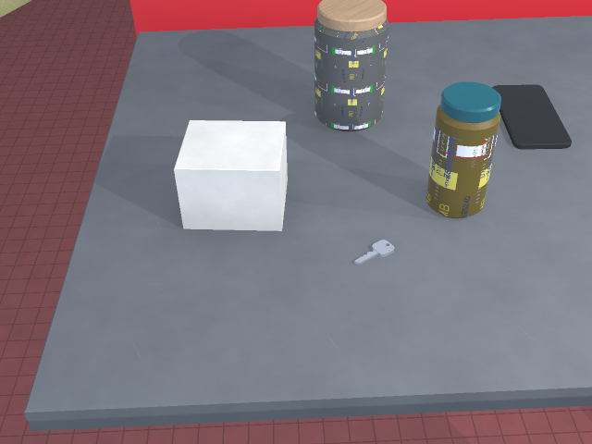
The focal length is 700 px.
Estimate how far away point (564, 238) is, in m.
0.71
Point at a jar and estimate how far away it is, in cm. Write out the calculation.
Location: (462, 149)
Endpoints: (451, 217), (473, 82)
Apparent span = sqrt((473 - 451)**2 + (217 - 82)**2) = 137 px
Actual span ~ 14.0 cm
Depth = focal length * actual span / apparent span = 700 * 14.0 / 137 = 71.5 cm
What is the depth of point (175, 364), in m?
0.60
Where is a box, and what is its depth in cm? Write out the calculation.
Location: (232, 175)
Endpoints: (229, 230), (231, 122)
Apparent span = sqrt((231 - 229)**2 + (230 - 122)**2) = 108 px
Actual span ~ 11.5 cm
Depth = focal length * actual span / apparent span = 700 * 11.5 / 108 = 74.5 cm
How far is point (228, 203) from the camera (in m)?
0.71
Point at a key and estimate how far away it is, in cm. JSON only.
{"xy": [377, 250], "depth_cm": 70.2}
